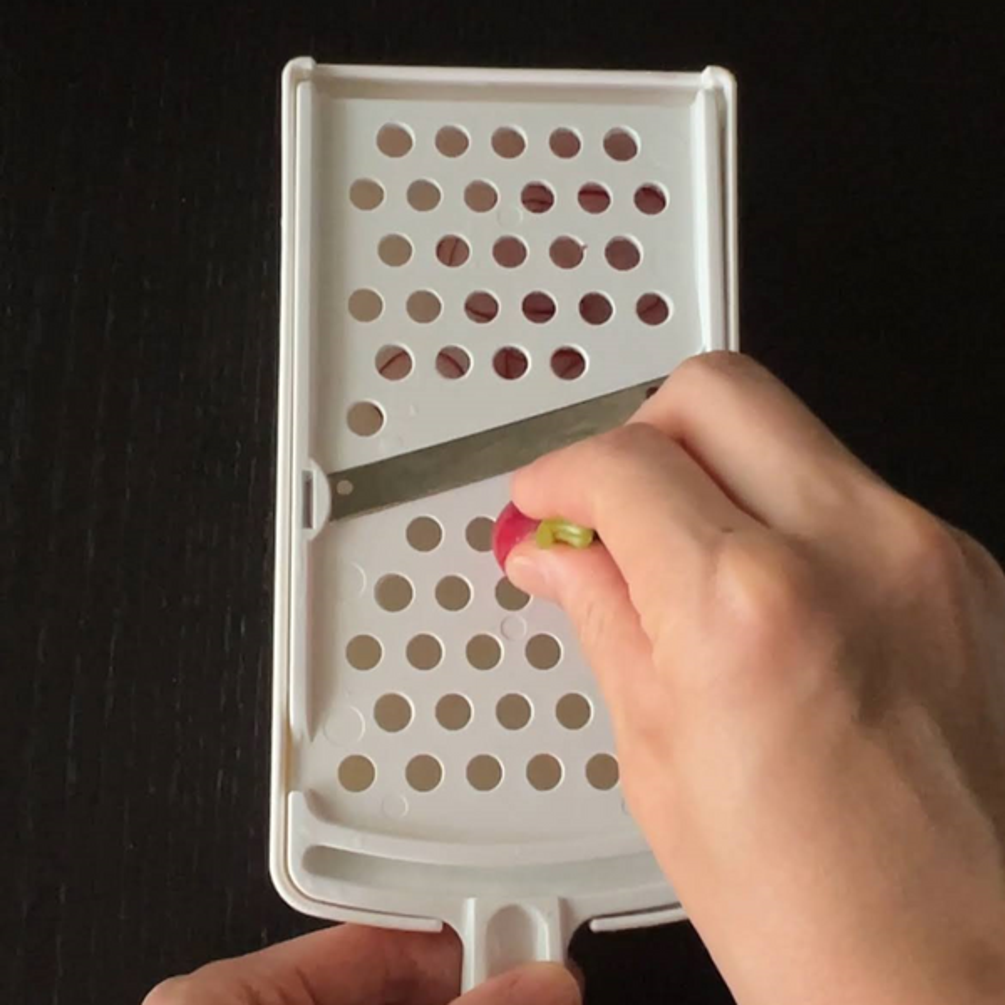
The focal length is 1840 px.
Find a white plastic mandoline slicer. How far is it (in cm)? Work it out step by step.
Position in the image: (412, 468)
Opposite edges: (466, 984), (513, 72)
Span in the image = √((513 - 466)² + (984 - 72)²) = 913 px
True span ≈ 19.8 cm
Depth = focal length × true span / span in the image = 1840 × 19.8 / 913 = 39.9 cm
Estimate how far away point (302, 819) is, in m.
0.384
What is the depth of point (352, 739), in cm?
38.9
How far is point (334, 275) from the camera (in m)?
0.405
